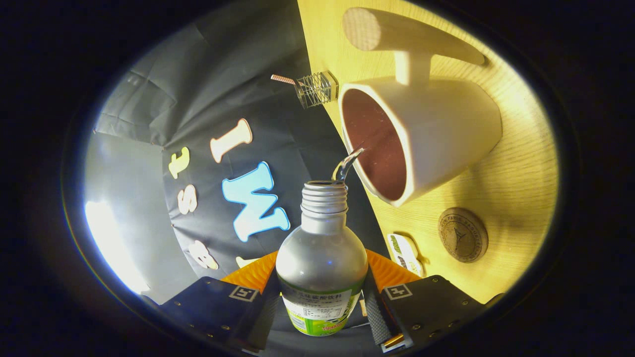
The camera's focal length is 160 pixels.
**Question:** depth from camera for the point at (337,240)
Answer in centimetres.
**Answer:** Around 9.3 cm

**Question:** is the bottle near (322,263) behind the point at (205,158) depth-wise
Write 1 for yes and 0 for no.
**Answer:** 0

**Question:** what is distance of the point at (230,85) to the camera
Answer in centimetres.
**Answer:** Around 59.4 cm

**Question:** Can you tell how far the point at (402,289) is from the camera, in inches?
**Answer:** Around 2.4 in

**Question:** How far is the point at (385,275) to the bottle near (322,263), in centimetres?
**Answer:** Around 4.5 cm

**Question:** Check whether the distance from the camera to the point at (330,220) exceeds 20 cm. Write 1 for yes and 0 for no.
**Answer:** 0

